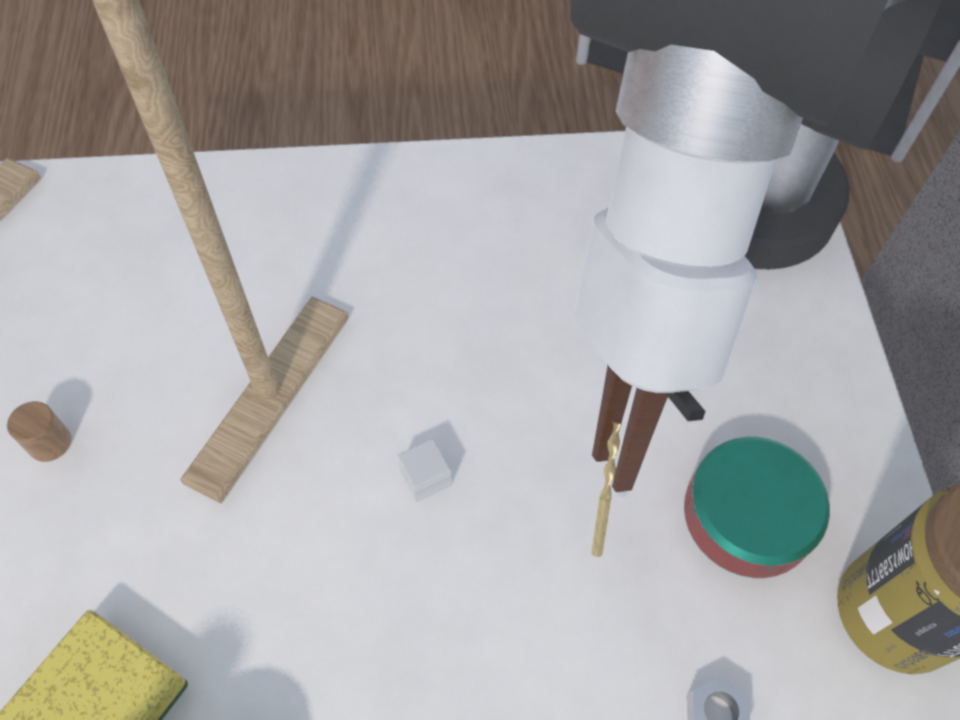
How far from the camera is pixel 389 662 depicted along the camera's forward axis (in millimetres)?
557

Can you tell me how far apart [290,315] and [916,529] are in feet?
1.407

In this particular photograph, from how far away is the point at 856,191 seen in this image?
62.53 inches

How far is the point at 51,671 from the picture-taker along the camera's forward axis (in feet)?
1.724

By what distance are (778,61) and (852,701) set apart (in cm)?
39.4

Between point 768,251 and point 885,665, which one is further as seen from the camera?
point 768,251

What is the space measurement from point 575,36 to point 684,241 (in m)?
1.484

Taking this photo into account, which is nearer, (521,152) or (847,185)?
(847,185)

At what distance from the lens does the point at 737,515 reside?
57.0 centimetres

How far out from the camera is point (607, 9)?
0.353 m

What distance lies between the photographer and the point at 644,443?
1.543ft

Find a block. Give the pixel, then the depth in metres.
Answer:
[424,469], 0.591 metres

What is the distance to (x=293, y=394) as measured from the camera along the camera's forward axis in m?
0.638

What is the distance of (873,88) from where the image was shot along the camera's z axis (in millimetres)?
549

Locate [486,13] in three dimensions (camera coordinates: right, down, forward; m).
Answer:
(0.012, -0.665, 1.789)

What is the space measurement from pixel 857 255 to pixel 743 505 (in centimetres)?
108.3

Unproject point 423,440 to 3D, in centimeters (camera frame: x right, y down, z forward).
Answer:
(-3.8, 5.4, 62.9)

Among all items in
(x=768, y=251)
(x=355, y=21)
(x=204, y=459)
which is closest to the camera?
(x=204, y=459)
